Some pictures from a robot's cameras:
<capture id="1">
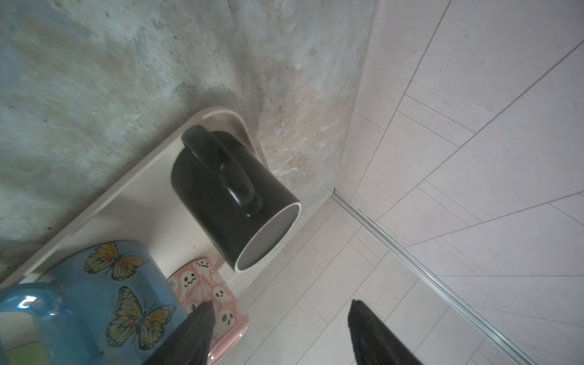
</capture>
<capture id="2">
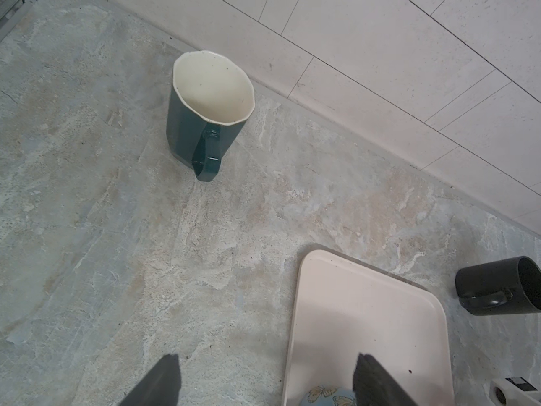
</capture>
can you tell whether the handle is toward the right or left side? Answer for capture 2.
right
